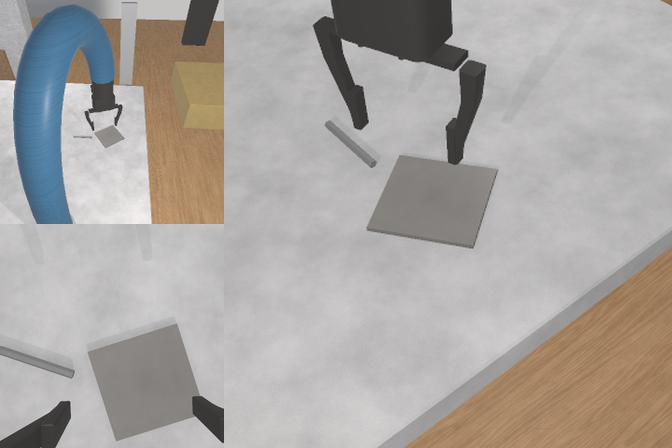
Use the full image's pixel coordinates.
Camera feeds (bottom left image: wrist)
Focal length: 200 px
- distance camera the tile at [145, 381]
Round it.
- The tile at [145, 381] sits 19 centimeters from the camera.
